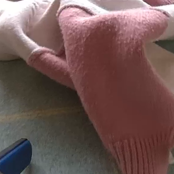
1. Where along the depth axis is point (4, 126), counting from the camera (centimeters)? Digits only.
17.3
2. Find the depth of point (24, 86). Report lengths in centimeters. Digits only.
20.6
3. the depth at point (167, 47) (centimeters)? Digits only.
26.6
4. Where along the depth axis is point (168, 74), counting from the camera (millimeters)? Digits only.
185
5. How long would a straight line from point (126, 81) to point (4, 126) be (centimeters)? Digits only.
10.3
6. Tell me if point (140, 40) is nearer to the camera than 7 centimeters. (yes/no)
no
